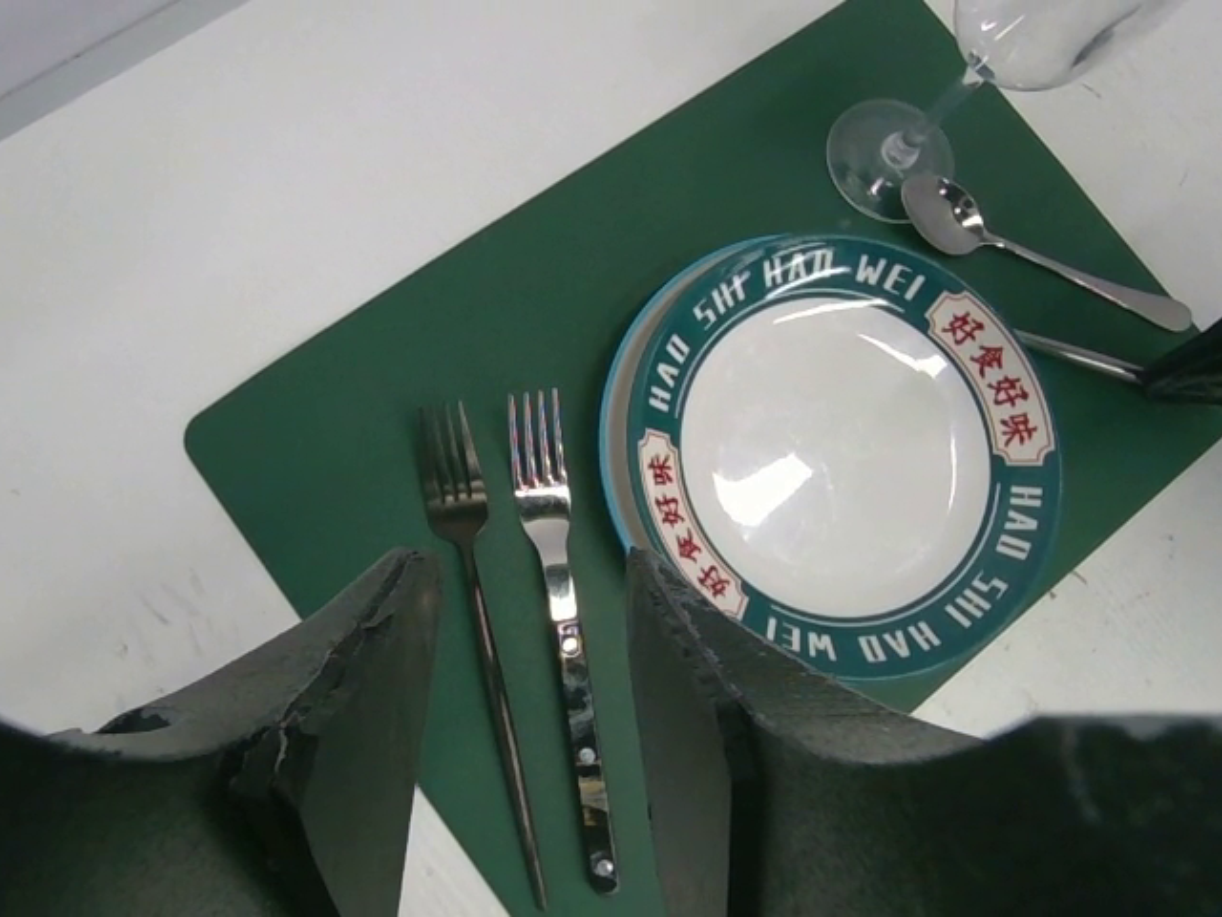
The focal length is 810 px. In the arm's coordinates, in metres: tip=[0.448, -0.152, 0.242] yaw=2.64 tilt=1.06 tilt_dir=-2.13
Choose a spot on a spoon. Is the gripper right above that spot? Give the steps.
Spoon: pixel (944, 214)
Going straight down, the gripper lands at: (468, 645)
Gap right in the image ≈ 0.238 m
Gap up in the image ≈ 0.216 m
Image right, in the arm's axes = (cos(yaw), sin(yaw)) = (cos(2.64), sin(2.64)) = (-0.877, 0.481)
Image up, in the arm's axes = (-sin(yaw), cos(yaw)) = (-0.481, -0.877)
Move = gap right × image right + gap up × image up = 0.238 × (-0.877, 0.481) + 0.216 × (-0.481, -0.877) = (-0.313, -0.075) m
Target = tip + move = (0.448, -0.152) + (-0.313, -0.075) = (0.135, -0.227) m
Length of the move = √((-0.313)² + (-0.075)²) = 0.322 m
Lined up (within 0.02 m)? 0.322 ≥ 0.02, so no
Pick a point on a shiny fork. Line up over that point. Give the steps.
Shiny fork: pixel (533, 434)
Going straight down, the gripper lands at: (468, 645)
Gap right in the image ≈ 0.029 m
Gap up in the image ≈ 0.096 m
Image right, in the arm's axes = (cos(yaw), sin(yaw)) = (cos(2.64), sin(2.64)) = (-0.877, 0.481)
Image up, in the arm's axes = (-sin(yaw), cos(yaw)) = (-0.481, -0.877)
Move = gap right × image right + gap up × image up = 0.029 × (-0.877, 0.481) + 0.096 × (-0.481, -0.877) = (-0.072, -0.070) m
Target = tip + move = (0.448, -0.152) + (-0.072, -0.070) = (0.376, -0.222) m
Length of the move = √((-0.072)² + (-0.070)²) = 0.100 m
Lined up already (within 0.02 m)? 0.100 ≥ 0.02, so no
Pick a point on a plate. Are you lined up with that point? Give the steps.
Plate: pixel (831, 447)
Going straight down, the gripper lands at: (468, 645)
Gap right in the image ≈ 0.167 m
Gap up in the image ≈ 0.090 m
Image right, in the arm's axes = (cos(yaw), sin(yaw)) = (cos(2.64), sin(2.64)) = (-0.877, 0.481)
Image up, in the arm's axes = (-sin(yaw), cos(yaw)) = (-0.481, -0.877)
Move = gap right × image right + gap up × image up = 0.167 × (-0.877, 0.481) + 0.090 × (-0.481, -0.877) = (-0.190, 0.001) m
Target = tip + move = (0.448, -0.152) + (-0.190, 0.001) = (0.258, -0.151) m
Length of the move = √((-0.190)² + 0.001²) = 0.190 m
Lined up (within 0.02 m)? 0.190 ≥ 0.02, so no
